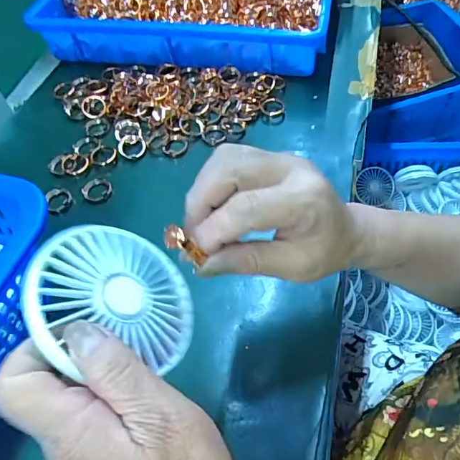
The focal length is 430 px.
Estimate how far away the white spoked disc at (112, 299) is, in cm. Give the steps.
Opposite edges: (19, 302), (192, 302)
True span ≈ 9.1 cm
Apparent span = 192 − 19 = 173 px
Distance = focal length × true span ÷ apparent span = 430 × 9.1 ÷ 173 = 22.6 cm
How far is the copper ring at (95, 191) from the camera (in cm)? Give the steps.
Opposite edges: (81, 191), (112, 191)
True span ≈ 3.1 cm
Apparent span = 112 − 81 = 31 px
Distance = focal length × true span ÷ apparent span = 430 × 3.1 ÷ 31 = 43.0 cm
